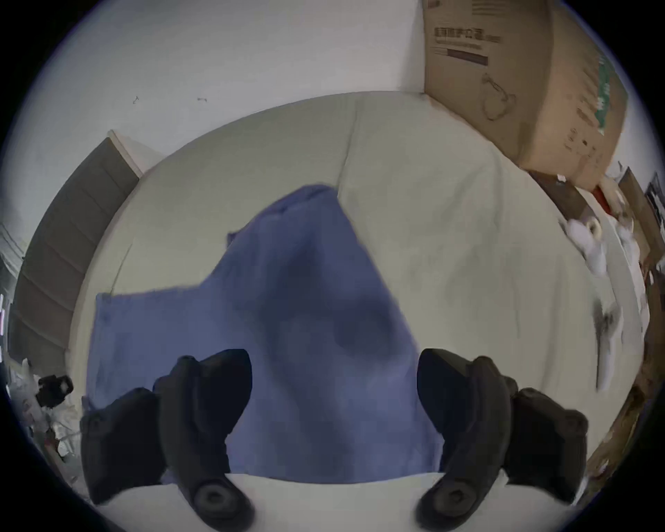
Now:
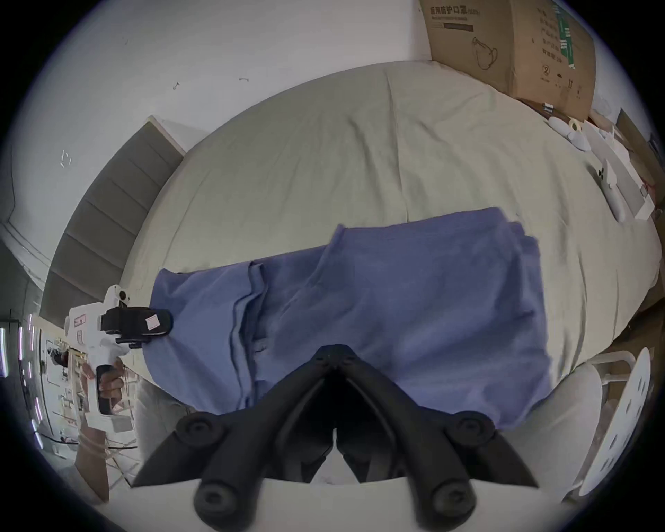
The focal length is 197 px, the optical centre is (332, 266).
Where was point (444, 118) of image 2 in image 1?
[417, 256]
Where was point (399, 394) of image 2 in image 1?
on the gripper
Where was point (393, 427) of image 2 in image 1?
on the gripper
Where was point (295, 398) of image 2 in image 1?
on the gripper
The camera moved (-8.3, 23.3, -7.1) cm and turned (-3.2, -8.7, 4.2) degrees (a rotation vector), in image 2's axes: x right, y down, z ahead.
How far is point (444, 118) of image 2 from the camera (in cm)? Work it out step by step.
Match in image 1: (417, 256)
Lens distortion: too large to triangulate
Depth ≈ 24.7 cm
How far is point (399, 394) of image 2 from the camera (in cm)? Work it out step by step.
Match in image 1: it moves with the camera, so can't triangulate
Depth ≈ 6.0 cm
